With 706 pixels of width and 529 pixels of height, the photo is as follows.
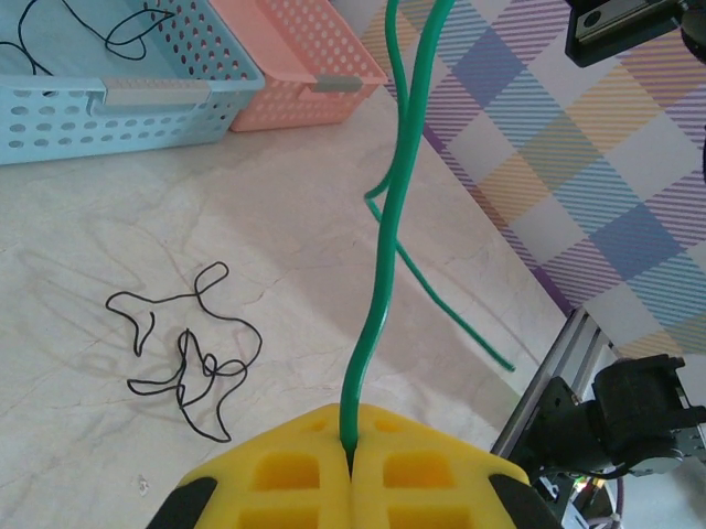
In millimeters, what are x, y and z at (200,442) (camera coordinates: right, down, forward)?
(-93, 112, 272)

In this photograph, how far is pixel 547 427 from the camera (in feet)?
1.465

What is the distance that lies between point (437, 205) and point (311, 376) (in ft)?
1.149

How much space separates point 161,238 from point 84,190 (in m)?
0.064

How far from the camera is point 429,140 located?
0.783 metres

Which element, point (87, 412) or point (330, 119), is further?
point (330, 119)

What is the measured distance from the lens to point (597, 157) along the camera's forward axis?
2.077ft

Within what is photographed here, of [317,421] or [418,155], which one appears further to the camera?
[418,155]

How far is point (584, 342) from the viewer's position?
0.643 metres

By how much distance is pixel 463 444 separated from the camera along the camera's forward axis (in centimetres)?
7.3

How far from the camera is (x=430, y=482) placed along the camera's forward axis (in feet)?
0.239

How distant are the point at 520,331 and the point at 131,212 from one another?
0.467 m

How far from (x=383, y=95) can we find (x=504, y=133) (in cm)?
20.7

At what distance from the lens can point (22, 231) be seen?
278 millimetres

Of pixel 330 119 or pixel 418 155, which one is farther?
pixel 418 155

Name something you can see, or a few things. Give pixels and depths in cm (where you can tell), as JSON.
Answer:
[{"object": "black cable", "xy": [189, 351]}, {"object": "green cable", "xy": [381, 277]}, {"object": "blue basket", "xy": [66, 123], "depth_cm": 28.8}]

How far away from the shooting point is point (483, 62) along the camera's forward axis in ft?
2.261

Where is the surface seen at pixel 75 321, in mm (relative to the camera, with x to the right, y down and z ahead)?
(-169, 34, 268)
